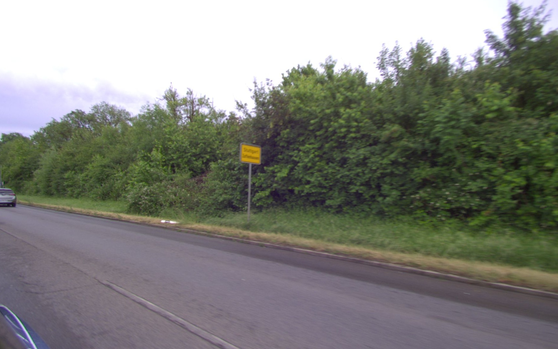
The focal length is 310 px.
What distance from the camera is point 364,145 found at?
11544mm

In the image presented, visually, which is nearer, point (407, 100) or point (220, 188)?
point (407, 100)

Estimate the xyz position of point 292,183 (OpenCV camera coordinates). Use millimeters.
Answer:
(566, 348, 12913)

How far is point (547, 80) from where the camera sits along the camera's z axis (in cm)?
884

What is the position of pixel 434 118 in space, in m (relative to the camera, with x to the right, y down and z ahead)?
(4.78, -1.68, 9.67)

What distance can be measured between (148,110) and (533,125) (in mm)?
20864

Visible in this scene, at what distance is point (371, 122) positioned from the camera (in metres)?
11.0

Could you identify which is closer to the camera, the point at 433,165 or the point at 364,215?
the point at 433,165

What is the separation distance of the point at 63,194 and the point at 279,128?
30.3 m

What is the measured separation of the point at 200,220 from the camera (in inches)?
530

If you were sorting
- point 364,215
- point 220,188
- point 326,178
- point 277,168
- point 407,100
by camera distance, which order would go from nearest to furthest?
point 407,100, point 364,215, point 326,178, point 277,168, point 220,188

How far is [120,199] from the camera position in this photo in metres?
21.4

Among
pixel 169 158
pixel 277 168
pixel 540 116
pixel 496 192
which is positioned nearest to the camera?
pixel 540 116

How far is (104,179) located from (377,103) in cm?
2382

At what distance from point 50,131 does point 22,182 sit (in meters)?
9.88

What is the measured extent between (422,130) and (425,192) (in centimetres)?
214

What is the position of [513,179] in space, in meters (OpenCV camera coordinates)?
(6.09, 0.13, 8.22)

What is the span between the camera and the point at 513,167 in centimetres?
851

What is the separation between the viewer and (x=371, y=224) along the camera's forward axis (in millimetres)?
10018

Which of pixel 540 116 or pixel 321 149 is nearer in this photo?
pixel 540 116

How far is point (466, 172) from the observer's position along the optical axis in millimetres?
9180

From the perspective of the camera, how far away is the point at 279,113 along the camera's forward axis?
1283 centimetres

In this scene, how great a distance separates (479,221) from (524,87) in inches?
196
